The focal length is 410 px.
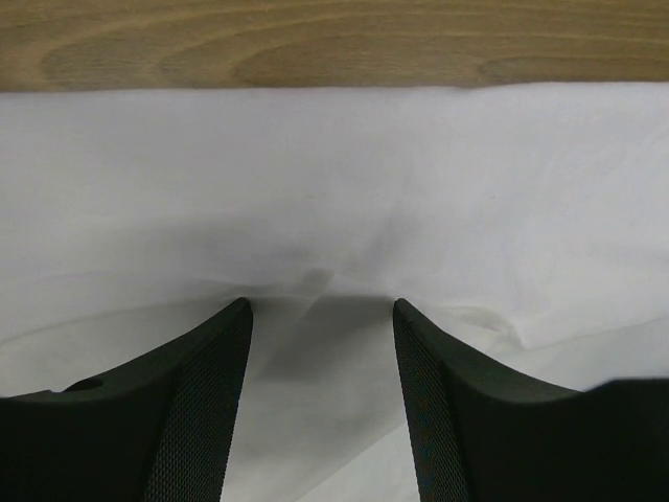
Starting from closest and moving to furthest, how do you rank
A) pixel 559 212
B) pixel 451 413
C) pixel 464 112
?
1. pixel 451 413
2. pixel 464 112
3. pixel 559 212

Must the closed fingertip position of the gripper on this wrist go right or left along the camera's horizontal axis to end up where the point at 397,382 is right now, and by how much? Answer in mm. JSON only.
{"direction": "right", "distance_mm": 32}

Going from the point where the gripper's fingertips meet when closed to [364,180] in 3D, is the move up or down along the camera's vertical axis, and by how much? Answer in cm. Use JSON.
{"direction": "up", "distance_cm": 4.8}

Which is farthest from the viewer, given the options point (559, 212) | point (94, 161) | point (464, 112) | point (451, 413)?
point (559, 212)

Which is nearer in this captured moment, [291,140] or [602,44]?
[291,140]

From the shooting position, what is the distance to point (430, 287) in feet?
0.566

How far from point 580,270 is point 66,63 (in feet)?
0.726

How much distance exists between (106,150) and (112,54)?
3.0 cm

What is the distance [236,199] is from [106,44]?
2.45 inches

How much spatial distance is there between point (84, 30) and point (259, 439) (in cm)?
15.6

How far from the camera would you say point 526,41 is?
165mm

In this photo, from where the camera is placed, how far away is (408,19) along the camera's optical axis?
0.150m

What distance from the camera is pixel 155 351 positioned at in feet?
0.314

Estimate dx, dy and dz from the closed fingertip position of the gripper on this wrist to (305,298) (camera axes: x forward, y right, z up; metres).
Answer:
(0.015, -0.006, 0.002)

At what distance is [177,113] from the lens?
137 millimetres

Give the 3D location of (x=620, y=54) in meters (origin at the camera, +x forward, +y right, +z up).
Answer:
(0.178, 0.125, 0.088)

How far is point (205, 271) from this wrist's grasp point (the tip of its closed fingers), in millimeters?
45

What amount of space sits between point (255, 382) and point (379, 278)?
65 mm

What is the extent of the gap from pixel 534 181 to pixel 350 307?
3.84 inches

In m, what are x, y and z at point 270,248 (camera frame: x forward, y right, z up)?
(0.157, -0.026, 0.003)

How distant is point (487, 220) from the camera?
0.178 meters

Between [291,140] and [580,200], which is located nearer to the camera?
[291,140]

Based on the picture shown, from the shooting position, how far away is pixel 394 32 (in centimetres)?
15.0

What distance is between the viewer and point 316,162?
153 mm

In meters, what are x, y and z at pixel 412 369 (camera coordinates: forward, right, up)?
(0.112, 0.021, -0.031)

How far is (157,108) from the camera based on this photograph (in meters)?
0.135
